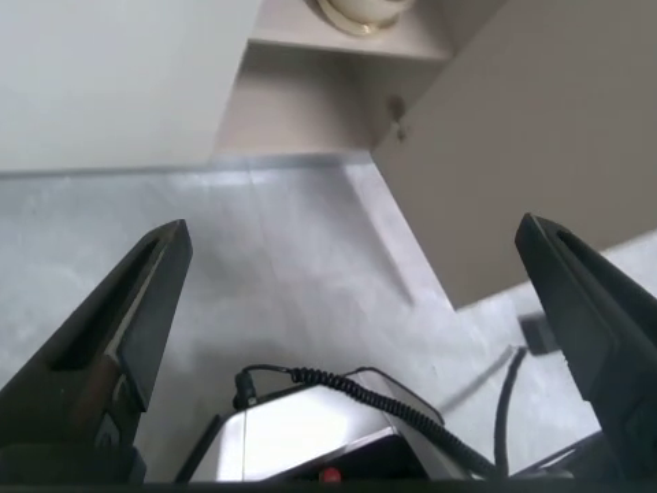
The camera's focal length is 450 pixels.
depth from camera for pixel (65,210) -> Roughly 80.3 cm
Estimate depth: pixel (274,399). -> Roughly 59.3 cm
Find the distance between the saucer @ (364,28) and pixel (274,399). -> Roughly 56.1 cm
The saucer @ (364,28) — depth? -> Roughly 67.9 cm
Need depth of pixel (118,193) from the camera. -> Roughly 85.5 cm
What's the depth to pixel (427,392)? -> Roughly 96.7 cm
